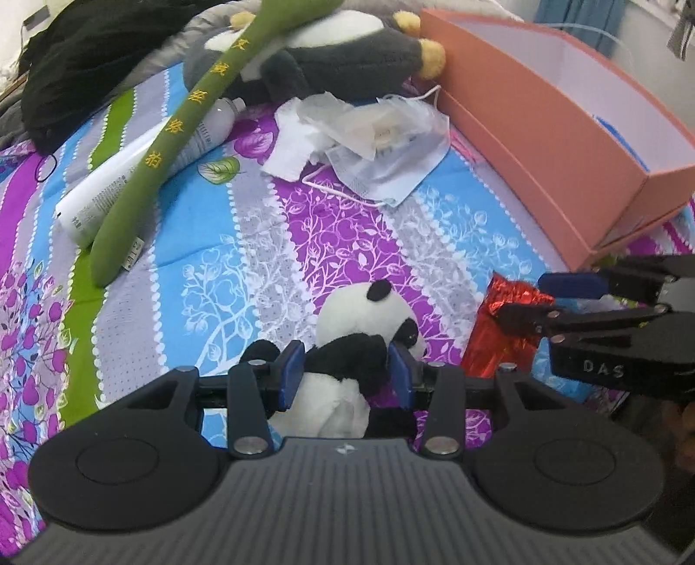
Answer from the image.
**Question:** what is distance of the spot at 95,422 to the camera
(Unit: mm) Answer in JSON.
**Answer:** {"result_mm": 54}

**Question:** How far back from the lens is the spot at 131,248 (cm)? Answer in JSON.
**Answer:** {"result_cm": 24.5}

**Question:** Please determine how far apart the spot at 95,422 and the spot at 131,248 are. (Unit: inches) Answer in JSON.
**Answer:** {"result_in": 9.5}

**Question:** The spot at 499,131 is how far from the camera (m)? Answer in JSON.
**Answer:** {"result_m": 0.279}

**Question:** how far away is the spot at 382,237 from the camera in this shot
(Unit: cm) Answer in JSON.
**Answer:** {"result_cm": 25.7}

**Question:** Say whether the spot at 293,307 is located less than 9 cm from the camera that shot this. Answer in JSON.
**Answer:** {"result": false}

